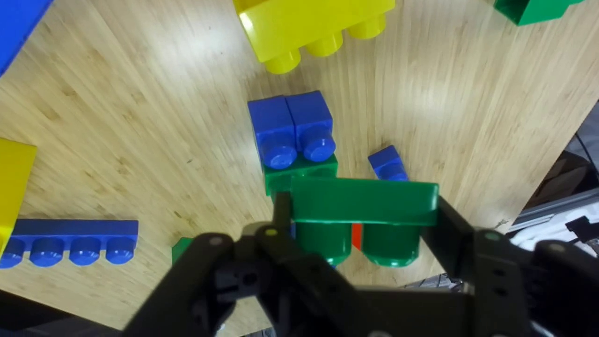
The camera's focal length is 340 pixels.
Prompt: In this photo, would you say the blue block near <310, 113> is down or up from the yellow lego near <288, 25>?
Response: down

Prompt: Is the blue block near <310, 113> too wide to grasp if the fingers open to 6 cm?
Response: Nope

Prompt: Which way does the yellow lego near <288, 25> have to go in the picture to reach the small green brick near <304, 167>? Up or down?
Response: down

